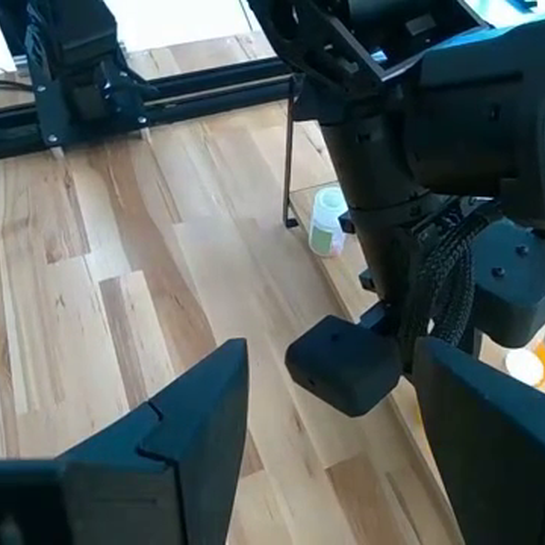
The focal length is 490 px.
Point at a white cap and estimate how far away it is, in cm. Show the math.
Position in the image: (523, 364)
Edge pixels: (506, 354), (542, 376)
Apparent size = √((542 - 506)² + (376 - 354)²) = 42 px
True size ≈ 2.8 cm
Distance from the camera = focal length · true size / apparent size = 490 · 2.8 / 42 = 32.7 cm
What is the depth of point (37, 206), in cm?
54.3
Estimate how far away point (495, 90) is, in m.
0.198
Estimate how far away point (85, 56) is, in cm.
52.2
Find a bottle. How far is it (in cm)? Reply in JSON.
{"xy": [329, 249], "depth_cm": 45.6}
